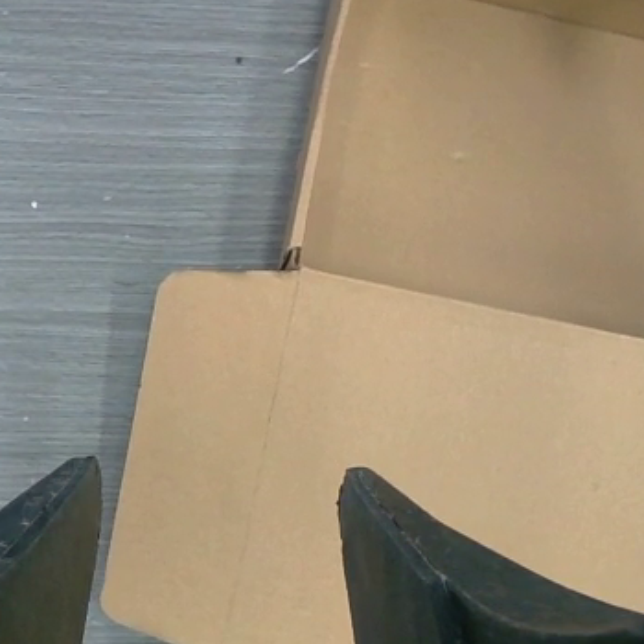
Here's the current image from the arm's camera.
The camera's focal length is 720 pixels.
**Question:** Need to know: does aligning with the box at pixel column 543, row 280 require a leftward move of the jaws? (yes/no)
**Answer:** no

